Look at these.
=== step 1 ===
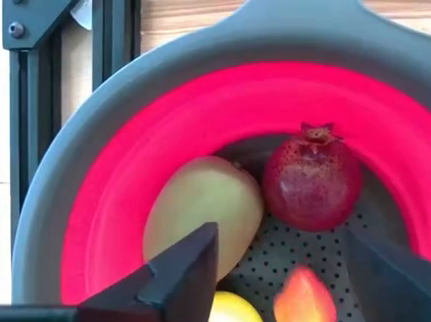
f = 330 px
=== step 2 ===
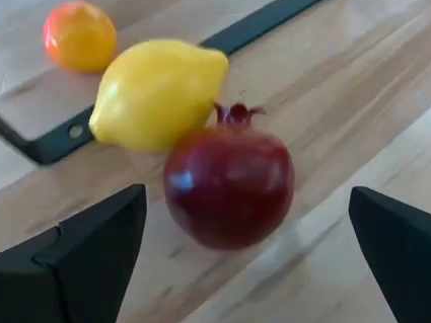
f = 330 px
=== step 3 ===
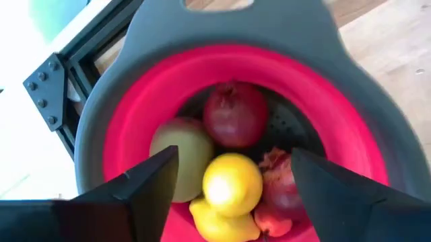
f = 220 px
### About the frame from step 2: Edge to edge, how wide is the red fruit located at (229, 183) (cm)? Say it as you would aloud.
Five centimetres

